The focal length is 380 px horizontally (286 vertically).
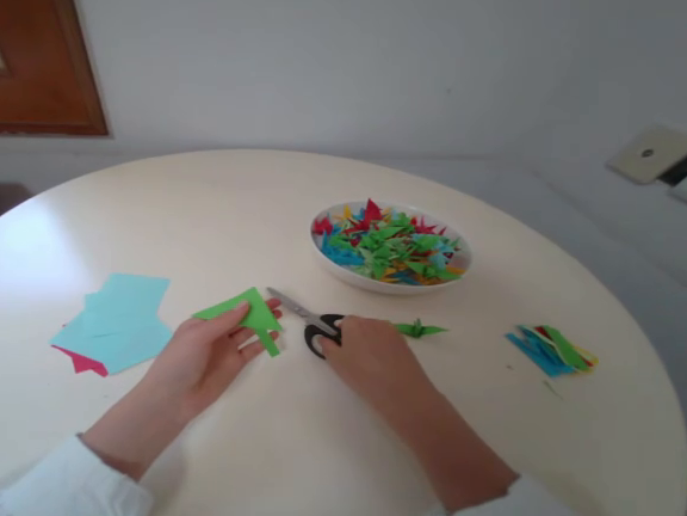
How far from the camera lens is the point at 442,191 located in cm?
69.3

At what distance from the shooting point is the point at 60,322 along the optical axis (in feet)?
1.056

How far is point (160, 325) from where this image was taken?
1.152 feet

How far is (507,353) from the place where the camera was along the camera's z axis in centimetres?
44.5

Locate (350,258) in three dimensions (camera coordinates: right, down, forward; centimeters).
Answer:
(0.6, 0.1, 46.9)

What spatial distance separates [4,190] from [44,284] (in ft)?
1.450

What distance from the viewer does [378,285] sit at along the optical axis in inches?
17.90

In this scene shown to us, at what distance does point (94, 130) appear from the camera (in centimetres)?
57.8

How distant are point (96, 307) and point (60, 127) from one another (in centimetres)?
47.4

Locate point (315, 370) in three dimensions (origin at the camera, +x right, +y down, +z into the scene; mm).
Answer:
(-27, 140, 358)

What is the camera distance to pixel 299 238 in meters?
0.502

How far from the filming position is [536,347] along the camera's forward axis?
0.455 m

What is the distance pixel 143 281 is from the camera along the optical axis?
0.391 meters

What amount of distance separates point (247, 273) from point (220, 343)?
0.504 feet

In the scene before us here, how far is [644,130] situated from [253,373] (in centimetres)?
79.3

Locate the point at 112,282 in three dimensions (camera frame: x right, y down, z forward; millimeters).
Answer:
(-254, 36, 377)
